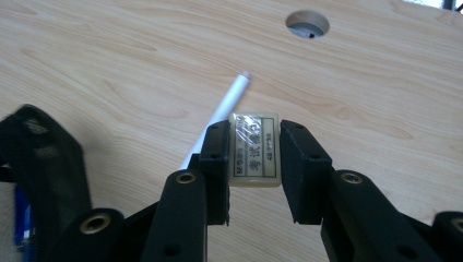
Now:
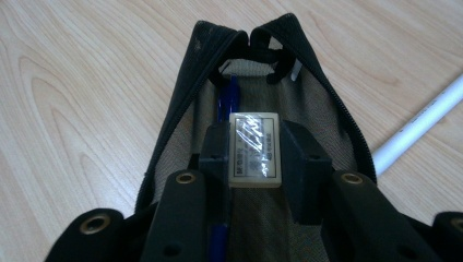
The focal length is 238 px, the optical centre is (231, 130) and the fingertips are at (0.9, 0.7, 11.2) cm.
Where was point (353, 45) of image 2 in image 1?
[145, 95]
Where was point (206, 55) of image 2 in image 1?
out of view
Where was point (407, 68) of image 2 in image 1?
[192, 99]
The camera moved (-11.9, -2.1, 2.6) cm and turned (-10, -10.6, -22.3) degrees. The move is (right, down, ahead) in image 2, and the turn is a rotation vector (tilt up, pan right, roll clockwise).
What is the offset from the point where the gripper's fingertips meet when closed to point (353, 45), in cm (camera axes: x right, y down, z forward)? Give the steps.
Same point in image 1: (145, 95)
Lens distortion: small
Without the rotation = (145, 95) rotated by (10, 10.6, 22.3) degrees = (216, 32)
Shift in x = 216 - 353 = -137 px
Pixels from centre = 216 - 231 = -15 px
Depth = (focal length · move right - pixels from centre · move ahead) / shift = (238 · (-11.9) - (-15) · 2.6) / (-137) = (-2832.2 - (-39)) / (-137) = -2793.2 / (-137) = 20.4 cm
Right of the camera ≈ 10.6 cm
Down from the camera ≈ -7.4 cm
From the fingertips = (right, down, depth) - fingertips = (10.6, -7.4, 20.4) - (0.9, 0.7, 11.2) = (9.7, -8.1, 9.2) cm
Between the fingers? no
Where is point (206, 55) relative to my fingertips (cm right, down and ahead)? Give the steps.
Same point in image 1: out of view, so can't triangulate
Depth ≈ 12.1 cm
Right of the camera = (x - centre x) · depth / focal length = (206 - 231) · 12.1 / 238 = -1.3 cm
Down from the camera = (y - centre y) · depth / focal length = (55 - 130) · 12.1 / 238 = -3.8 cm
From the fingertips = (right, down, depth) - fingertips = (-1.3, -3.8, 12.1) - (0.9, 0.7, 11.2) = (-2.2, -4.5, 0.9) cm
Between the fingers? no
